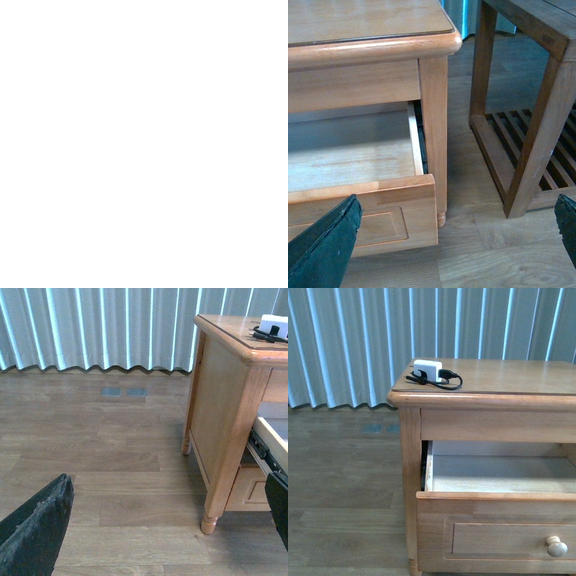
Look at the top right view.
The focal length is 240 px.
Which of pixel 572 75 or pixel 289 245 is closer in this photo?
pixel 289 245

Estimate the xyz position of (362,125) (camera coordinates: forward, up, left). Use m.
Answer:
(0.476, 0.036, 0.138)

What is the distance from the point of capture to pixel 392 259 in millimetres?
573

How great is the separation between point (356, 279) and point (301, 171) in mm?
307

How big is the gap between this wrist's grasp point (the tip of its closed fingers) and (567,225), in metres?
0.046

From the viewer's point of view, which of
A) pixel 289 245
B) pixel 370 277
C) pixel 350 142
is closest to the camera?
pixel 289 245

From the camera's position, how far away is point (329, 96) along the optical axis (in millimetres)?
313

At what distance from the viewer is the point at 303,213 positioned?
0.241 meters

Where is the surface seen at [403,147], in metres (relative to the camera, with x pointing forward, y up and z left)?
(0.426, -0.007, 0.051)

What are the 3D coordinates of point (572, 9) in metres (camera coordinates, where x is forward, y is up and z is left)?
(0.410, 0.232, -0.242)

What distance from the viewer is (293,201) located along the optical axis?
0.752 feet

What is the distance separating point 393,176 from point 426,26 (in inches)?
8.69

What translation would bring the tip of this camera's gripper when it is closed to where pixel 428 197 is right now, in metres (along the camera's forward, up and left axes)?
(0.150, -0.032, 0.013)

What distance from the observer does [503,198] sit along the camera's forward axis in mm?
652

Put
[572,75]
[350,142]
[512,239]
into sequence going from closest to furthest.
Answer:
[572,75]
[350,142]
[512,239]

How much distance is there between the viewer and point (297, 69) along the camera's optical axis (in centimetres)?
27.6

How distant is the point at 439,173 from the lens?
18.15 inches

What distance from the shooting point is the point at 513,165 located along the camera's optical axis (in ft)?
2.410

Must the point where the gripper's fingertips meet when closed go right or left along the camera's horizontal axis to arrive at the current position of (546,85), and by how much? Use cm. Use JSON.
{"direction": "right", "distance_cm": 17.4}

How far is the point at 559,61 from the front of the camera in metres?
0.338

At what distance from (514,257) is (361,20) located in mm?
582

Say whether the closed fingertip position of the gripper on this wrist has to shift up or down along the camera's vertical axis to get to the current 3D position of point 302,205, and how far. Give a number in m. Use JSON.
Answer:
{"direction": "down", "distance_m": 0.036}

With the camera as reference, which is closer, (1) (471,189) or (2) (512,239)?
(2) (512,239)

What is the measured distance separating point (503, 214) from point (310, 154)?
1.643 feet

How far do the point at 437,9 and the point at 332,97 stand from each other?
0.198 m

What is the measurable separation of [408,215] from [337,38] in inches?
8.56

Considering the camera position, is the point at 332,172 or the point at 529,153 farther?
the point at 529,153
